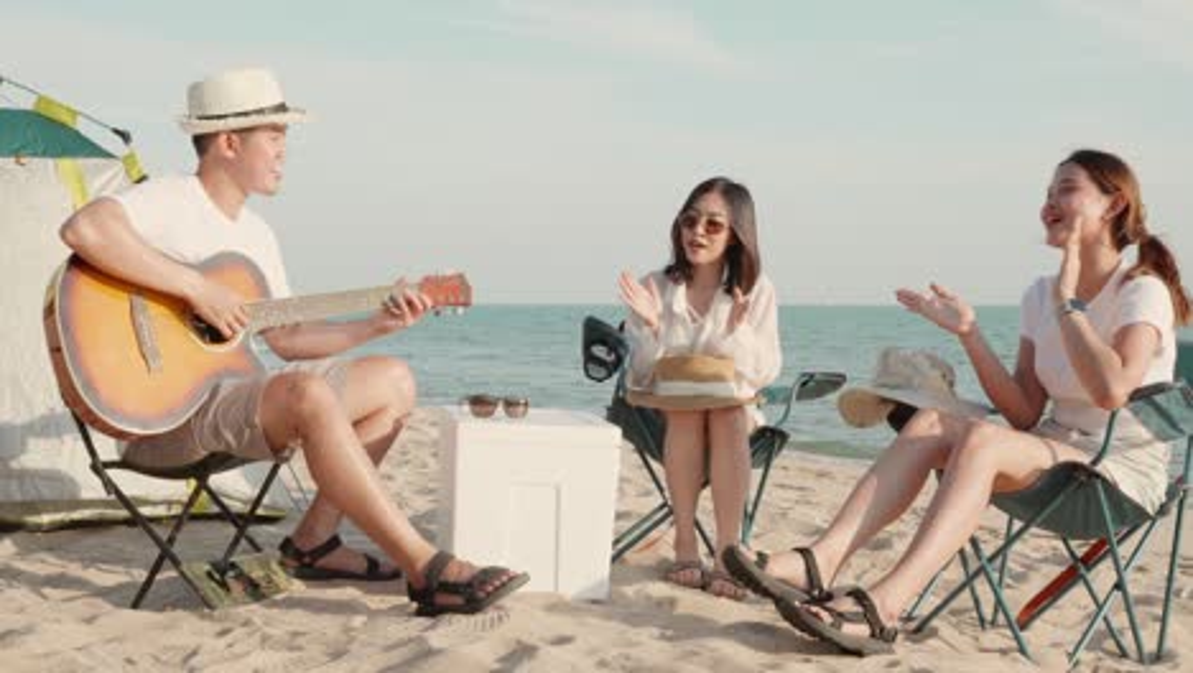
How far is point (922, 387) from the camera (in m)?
3.684
